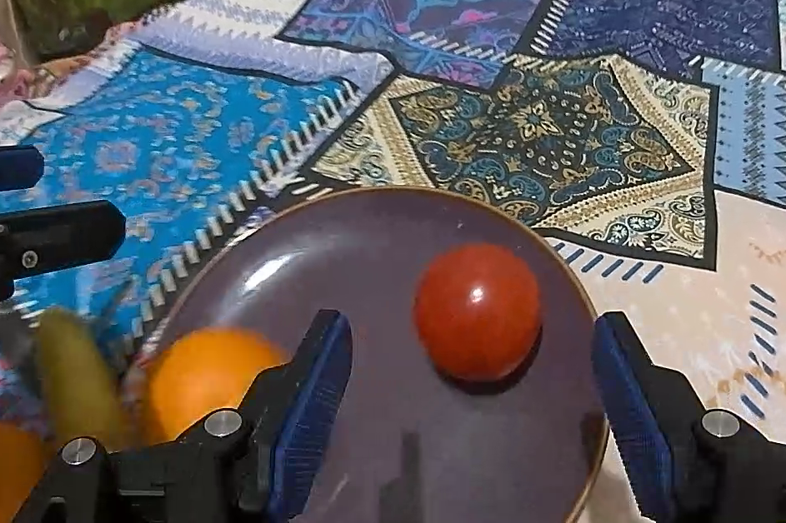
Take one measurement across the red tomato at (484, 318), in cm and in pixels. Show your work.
Real size: about 4.7 cm
Edges: (412, 318), (543, 318)
Apparent size = 543 - 412 = 131 px
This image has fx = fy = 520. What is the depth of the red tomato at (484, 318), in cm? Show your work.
Depth = focal length * real size / apparent size = 520 * 4.7 / 131 = 18.7 cm
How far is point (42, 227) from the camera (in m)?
0.10
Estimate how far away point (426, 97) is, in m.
0.36
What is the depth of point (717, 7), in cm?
39.0
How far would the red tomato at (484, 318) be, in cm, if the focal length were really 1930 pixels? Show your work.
Depth = focal length * real size / apparent size = 1930 * 4.7 / 131 = 69.2 cm
